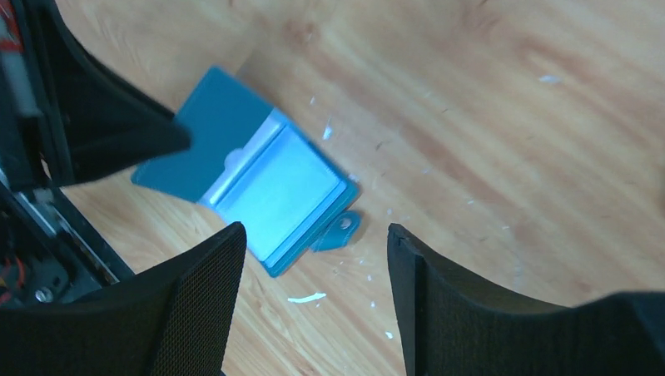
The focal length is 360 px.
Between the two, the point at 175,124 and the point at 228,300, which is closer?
the point at 228,300

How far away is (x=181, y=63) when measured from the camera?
1.047 feet

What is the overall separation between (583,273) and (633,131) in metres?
0.099

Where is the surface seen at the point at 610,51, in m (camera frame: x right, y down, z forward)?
(0.182, -0.089, 0.233)

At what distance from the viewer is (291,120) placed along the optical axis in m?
0.293

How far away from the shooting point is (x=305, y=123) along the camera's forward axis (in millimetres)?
291

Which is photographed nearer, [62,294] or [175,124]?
[175,124]

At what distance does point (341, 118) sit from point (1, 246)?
0.370 metres

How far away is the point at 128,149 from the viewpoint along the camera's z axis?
22.4cm

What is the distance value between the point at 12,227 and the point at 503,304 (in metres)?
0.472

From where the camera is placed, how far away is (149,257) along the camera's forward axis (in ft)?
1.107

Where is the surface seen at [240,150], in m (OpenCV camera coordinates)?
(-0.075, -0.030, 0.288)

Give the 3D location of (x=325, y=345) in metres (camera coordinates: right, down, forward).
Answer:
(-0.006, 0.130, 0.294)

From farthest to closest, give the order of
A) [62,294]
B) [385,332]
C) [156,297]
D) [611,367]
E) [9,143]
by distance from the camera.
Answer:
[62,294], [385,332], [9,143], [156,297], [611,367]

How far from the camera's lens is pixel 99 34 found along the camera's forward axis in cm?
34.2

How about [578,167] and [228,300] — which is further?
[578,167]

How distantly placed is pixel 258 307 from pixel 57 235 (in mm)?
236

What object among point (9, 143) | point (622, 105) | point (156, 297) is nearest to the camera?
point (156, 297)

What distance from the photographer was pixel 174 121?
244 mm

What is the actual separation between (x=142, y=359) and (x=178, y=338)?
1.5cm

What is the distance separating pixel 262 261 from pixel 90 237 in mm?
198

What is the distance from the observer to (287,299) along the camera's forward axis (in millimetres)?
301

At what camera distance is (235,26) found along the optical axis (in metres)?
0.303
